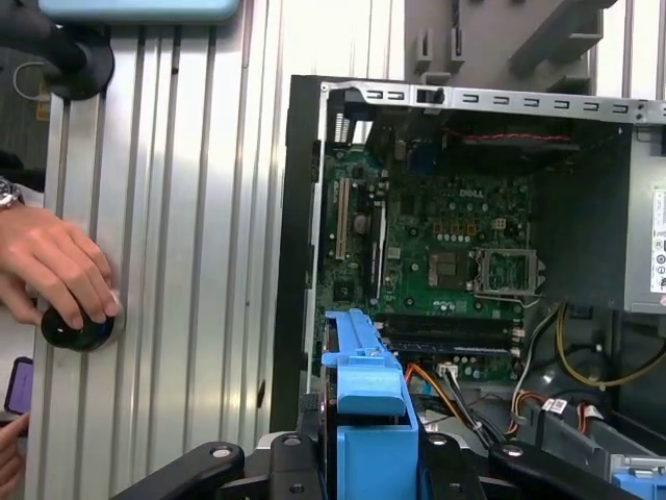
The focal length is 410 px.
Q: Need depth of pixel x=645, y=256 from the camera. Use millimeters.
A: Approximately 306 mm.
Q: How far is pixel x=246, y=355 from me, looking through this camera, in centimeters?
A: Looks like 46.2 cm.
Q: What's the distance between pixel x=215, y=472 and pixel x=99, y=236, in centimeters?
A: Close to 43.6 cm.
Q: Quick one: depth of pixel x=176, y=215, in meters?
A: Roughly 0.463 m from the viewpoint.
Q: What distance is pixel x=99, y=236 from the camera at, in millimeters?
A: Pixel x=99, y=236 sits about 462 mm away.
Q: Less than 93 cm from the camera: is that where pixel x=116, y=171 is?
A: yes
